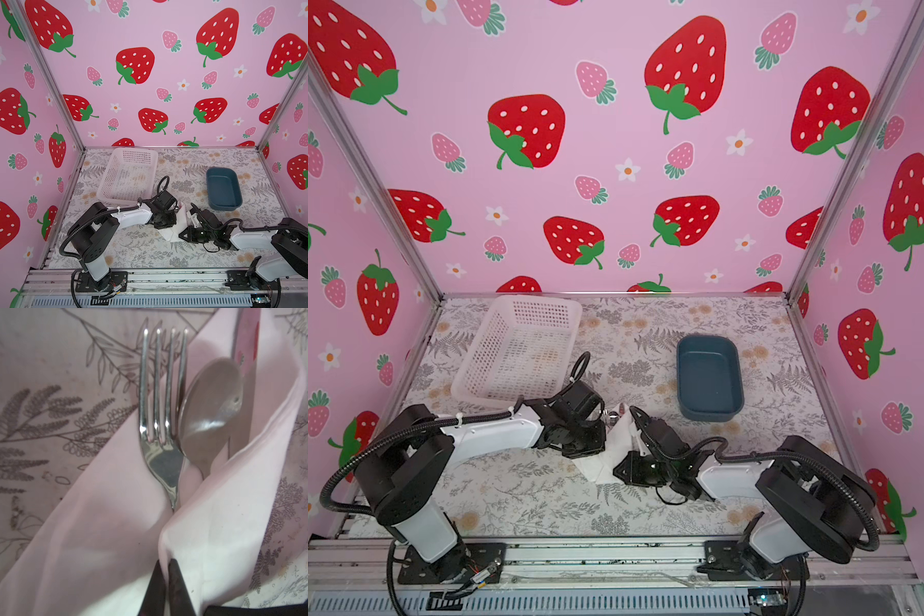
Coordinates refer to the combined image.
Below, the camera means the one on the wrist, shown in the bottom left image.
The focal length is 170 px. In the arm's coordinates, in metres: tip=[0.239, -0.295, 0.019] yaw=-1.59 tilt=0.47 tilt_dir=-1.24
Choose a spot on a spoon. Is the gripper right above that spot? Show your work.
Spoon: at (210, 409)
Going straight down, the gripper lands at: (158, 555)
Error right in the image ~ 0.026 m
Error up in the image ~ 0.078 m
Image right, in the arm's axes = (cos(yaw), sin(yaw)) = (cos(-1.59), sin(-1.59)) = (-0.019, -1.000)
Image up, in the arm's axes = (-sin(yaw), cos(yaw)) = (1.000, -0.019)
Move = error right * image right + error up * image up = 0.026 * (-0.019, -1.000) + 0.078 * (1.000, -0.019) = (0.078, -0.027) m
Target = tip + move = (0.239, -0.295) + (0.078, -0.027) = (0.317, -0.322) m
Length of the move = sqrt(0.078**2 + (-0.027)**2) = 0.083 m
Lined up (within 0.02 m)? 0.083 >= 0.02, so no
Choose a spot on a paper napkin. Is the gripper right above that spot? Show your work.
Paper napkin: at (102, 548)
Going straight down, the gripper lands at: (158, 555)
Error right in the image ~ -0.029 m
Error up in the image ~ 0.018 m
Image right, in the arm's axes = (cos(yaw), sin(yaw)) = (cos(-1.59), sin(-1.59)) = (-0.019, -1.000)
Image up, in the arm's axes = (-sin(yaw), cos(yaw)) = (1.000, -0.019)
Move = error right * image right + error up * image up = -0.029 * (-0.019, -1.000) + 0.018 * (1.000, -0.019) = (0.019, 0.029) m
Target = tip + move = (0.239, -0.295) + (0.019, 0.029) = (0.258, -0.266) m
Length of the move = sqrt(0.019**2 + 0.029**2) = 0.035 m
Lined up (within 0.02 m)? 0.035 >= 0.02, so no
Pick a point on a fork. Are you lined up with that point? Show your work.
Fork: at (162, 462)
Going straight down, the gripper lands at: (158, 555)
Error right in the image ~ 0.003 m
Error up in the image ~ 0.054 m
Image right, in the arm's axes = (cos(yaw), sin(yaw)) = (cos(-1.59), sin(-1.59)) = (-0.019, -1.000)
Image up, in the arm's axes = (-sin(yaw), cos(yaw)) = (1.000, -0.019)
Move = error right * image right + error up * image up = 0.003 * (-0.019, -1.000) + 0.054 * (1.000, -0.019) = (0.054, -0.004) m
Target = tip + move = (0.239, -0.295) + (0.054, -0.004) = (0.293, -0.299) m
Length of the move = sqrt(0.054**2 + (-0.004)**2) = 0.054 m
Lined up (within 0.02 m)? 0.054 >= 0.02, so no
